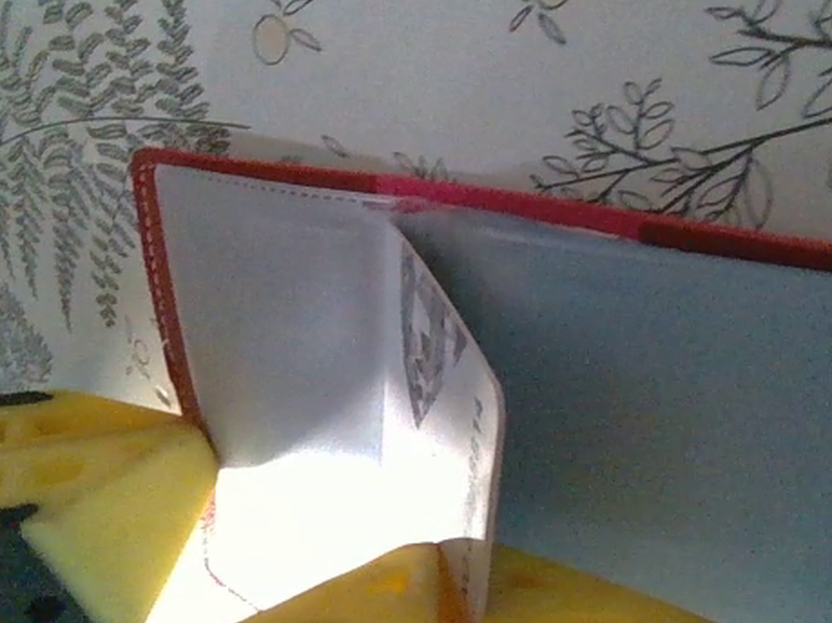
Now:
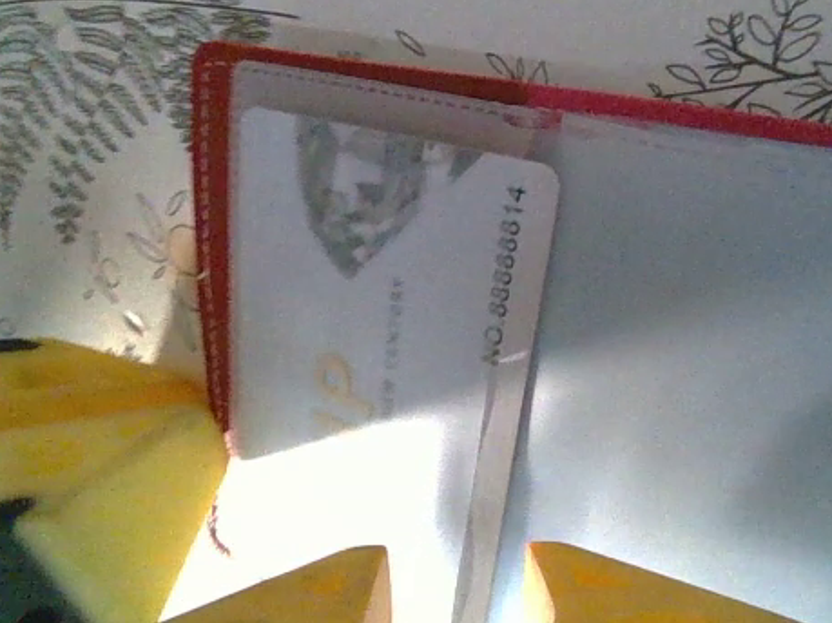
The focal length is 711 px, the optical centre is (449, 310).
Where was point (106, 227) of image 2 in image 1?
[134, 313]
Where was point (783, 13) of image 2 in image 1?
[637, 102]
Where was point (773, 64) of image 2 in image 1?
[635, 152]
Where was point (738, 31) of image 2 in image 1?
[600, 121]
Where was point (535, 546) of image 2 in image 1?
moved
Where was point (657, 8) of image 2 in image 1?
[527, 103]
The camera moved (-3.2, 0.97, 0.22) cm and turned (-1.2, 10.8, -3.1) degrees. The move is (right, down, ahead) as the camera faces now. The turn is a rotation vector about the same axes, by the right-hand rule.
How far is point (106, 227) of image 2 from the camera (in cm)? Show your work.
Match in image 1: (134, 313)
Lens distortion: small
Corrected for the turn = (134, 313) rotated by (1.2, -10.8, 3.1) degrees = (-43, 275)
Shift in x = -43 - 106 = -149 px
Pixels from centre = -43 - 449 = -492 px
Depth = (focal length * move right - pixels from centre * move ahead) / shift = (711 * (-3.2) - (-492) * 0.22) / (-149) = (-2275.2 - (-108.24)) / (-149) = -2166.96 / (-149) = 14.5 cm
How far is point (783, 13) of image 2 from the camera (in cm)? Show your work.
Match in image 1: (637, 102)
Lens distortion: small
Corrected for the turn = (637, 102) rotated by (1.2, -10.8, 3.1) degrees = (511, 99)
Shift in x = 511 - 783 = -272 px
Pixels from centre = 511 - 449 = 62 px
Depth = (focal length * move right - pixels from centre * move ahead) / shift = (711 * (-3.2) - 62 * 0.22) / (-272) = (-2275.2 - 13.64) / (-272) = -2288.84 / (-272) = 8.4 cm
